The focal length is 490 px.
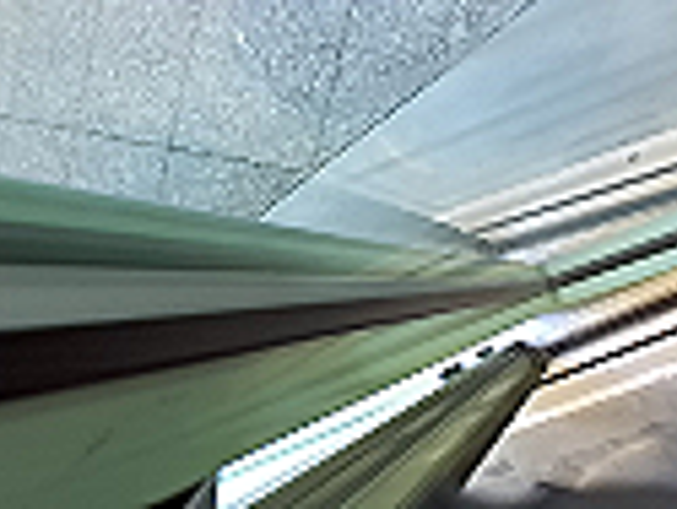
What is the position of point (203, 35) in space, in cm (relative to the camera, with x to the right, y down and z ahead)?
(-31.5, -51.1, 111.5)

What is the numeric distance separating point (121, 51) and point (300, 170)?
601mm

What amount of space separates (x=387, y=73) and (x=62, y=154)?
0.934 metres

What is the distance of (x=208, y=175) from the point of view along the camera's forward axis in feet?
3.728

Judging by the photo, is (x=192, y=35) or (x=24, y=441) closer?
(x=24, y=441)

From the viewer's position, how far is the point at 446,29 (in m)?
0.927

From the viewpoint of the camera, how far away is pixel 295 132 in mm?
1047

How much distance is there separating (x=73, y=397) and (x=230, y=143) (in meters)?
1.045

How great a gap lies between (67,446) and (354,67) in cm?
97.5

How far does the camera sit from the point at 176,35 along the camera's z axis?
114.4cm

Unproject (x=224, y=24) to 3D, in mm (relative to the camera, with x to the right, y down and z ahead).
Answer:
(-258, -523, 1092)

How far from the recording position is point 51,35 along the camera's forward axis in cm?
129.9

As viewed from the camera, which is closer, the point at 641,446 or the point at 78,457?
the point at 78,457

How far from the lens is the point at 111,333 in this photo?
5.29 inches

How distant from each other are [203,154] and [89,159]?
1.238 ft

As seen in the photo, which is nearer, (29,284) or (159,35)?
(29,284)

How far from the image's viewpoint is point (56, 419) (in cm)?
12.0

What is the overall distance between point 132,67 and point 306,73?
48.7 cm

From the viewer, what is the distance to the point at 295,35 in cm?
102.9

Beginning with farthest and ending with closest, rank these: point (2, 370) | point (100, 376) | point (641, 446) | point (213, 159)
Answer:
1. point (213, 159)
2. point (641, 446)
3. point (100, 376)
4. point (2, 370)

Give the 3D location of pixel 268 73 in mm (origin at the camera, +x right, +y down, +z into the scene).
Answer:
(-155, -399, 1064)

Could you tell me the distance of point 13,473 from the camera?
0.116 m

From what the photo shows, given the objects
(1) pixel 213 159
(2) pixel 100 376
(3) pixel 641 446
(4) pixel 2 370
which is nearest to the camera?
(4) pixel 2 370
